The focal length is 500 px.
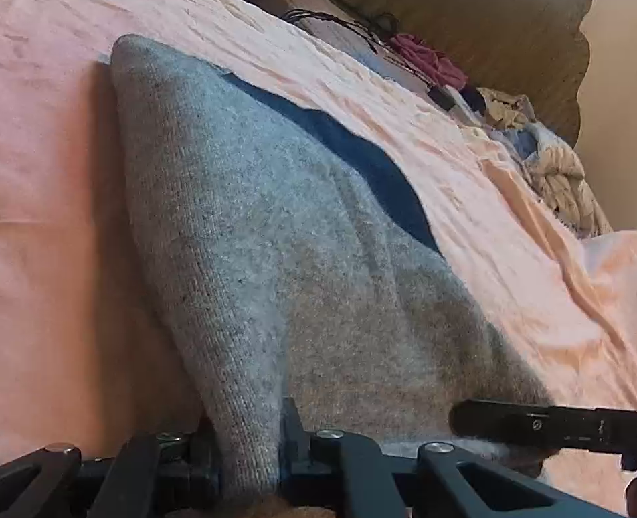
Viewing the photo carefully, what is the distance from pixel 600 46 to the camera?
180.6 cm

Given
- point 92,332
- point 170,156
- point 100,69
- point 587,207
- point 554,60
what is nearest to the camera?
point 92,332

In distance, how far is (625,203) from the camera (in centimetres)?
203.0

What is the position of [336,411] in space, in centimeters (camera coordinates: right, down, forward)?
(0.7, 5.3, 17.0)

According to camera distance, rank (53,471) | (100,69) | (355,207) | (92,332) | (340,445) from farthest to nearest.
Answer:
(100,69), (355,207), (92,332), (340,445), (53,471)

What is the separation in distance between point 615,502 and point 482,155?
604mm

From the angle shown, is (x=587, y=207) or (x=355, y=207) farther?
(x=587, y=207)

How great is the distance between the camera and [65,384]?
0.137m

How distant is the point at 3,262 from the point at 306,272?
4.32 inches

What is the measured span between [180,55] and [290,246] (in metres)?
0.151

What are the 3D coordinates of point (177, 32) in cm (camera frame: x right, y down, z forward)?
(-11.3, -19.4, 38.2)

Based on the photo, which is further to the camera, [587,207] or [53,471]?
[587,207]

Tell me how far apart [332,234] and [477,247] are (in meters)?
0.299

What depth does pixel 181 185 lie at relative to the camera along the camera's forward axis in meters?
0.178

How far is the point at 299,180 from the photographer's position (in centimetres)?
22.0

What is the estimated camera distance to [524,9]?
1.549 m

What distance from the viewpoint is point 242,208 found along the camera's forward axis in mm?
183

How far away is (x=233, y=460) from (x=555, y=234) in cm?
69.6

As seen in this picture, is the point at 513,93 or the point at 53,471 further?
the point at 513,93

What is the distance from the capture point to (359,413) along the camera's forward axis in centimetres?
17.6

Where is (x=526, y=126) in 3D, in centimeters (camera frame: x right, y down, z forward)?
(63.9, -40.3, 139.0)

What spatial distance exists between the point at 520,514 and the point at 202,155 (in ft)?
0.553

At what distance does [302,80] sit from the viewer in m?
0.462
